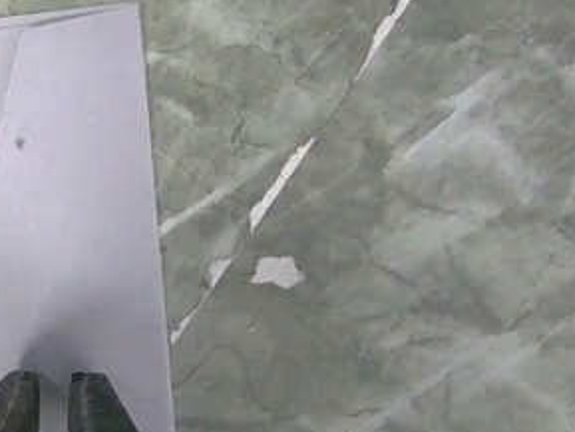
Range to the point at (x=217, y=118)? 139 millimetres.
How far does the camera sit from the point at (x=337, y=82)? 142 millimetres.
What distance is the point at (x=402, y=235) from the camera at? 154 millimetres.
